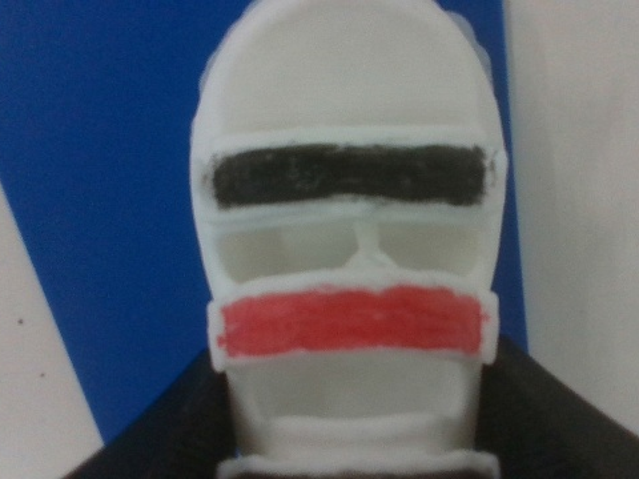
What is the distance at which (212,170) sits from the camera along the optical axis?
8.4 cm

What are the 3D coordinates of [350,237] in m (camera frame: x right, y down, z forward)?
(0.004, 0.000, 0.086)

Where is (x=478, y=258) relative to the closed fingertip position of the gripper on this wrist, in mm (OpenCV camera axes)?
(23, -25, 2)

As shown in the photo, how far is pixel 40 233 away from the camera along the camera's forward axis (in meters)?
0.126

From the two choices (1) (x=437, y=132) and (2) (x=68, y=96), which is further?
(2) (x=68, y=96)

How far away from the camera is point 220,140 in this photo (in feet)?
0.278

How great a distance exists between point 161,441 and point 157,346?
5.2 cm

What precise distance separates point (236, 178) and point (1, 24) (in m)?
0.062

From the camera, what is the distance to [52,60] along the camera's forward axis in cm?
11.5

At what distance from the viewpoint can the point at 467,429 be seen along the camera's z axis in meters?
0.089

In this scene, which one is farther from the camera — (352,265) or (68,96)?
(68,96)

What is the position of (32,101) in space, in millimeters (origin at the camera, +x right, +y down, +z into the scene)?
(-54, -26, 117)

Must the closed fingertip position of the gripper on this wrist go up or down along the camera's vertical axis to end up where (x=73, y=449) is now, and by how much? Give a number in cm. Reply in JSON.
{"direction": "down", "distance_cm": 1.9}

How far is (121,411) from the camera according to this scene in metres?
0.141

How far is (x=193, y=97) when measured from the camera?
118mm

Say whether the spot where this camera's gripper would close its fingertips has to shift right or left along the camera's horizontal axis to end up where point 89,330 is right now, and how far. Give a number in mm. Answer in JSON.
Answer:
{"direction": "left", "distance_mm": 59}

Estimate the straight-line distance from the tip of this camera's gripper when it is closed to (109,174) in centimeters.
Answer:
6.6

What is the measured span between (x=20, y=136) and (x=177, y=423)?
0.067 m

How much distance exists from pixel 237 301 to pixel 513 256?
6.1cm

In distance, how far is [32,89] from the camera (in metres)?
0.117

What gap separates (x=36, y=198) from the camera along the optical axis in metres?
0.124

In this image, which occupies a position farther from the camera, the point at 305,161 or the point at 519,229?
the point at 519,229

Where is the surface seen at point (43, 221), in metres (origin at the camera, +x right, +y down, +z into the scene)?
(-0.056, -0.004, 0.125)

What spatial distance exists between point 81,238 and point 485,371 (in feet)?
0.276
